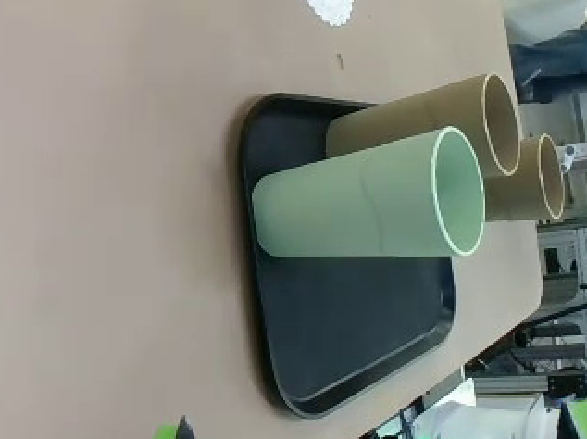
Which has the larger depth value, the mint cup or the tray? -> The tray.
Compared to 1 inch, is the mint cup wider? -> Yes.
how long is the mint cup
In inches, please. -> 6.8 inches.
